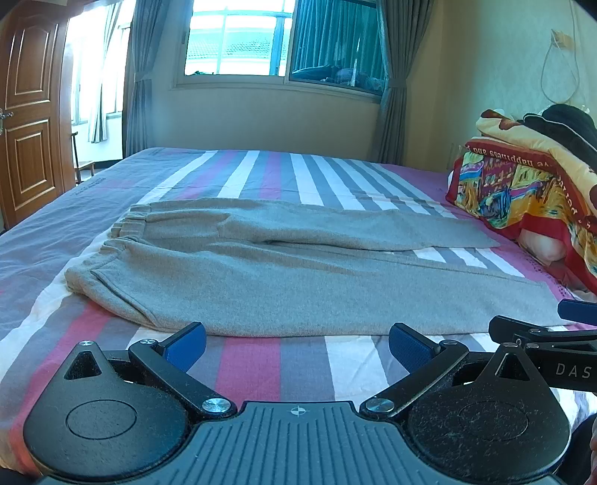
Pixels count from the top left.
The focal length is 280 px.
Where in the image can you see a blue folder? blue folder not found
Give a pixel on a striped bed, and its distance along the optical axis in m. (269, 175), 0.87 metres
Please tell me the depth of pixel (253, 102) as seen from the camera. Use m. 1.76
